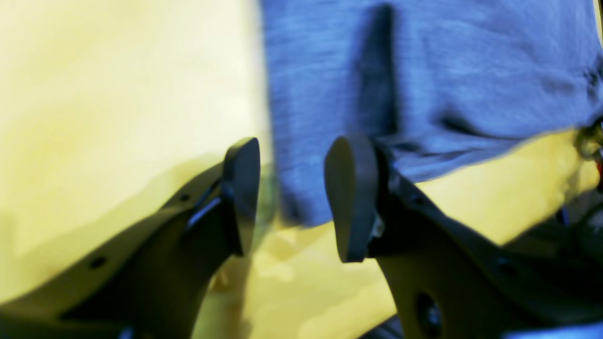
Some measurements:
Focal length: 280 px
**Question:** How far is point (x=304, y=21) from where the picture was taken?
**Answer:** 6.0 in

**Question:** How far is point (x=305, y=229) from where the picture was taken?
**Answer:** 6.6 in

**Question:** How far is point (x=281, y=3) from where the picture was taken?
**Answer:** 5.7 in

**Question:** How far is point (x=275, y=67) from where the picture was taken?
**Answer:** 5.8 in

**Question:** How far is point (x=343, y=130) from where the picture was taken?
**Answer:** 6.7 in

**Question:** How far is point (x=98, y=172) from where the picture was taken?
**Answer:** 4.5 in

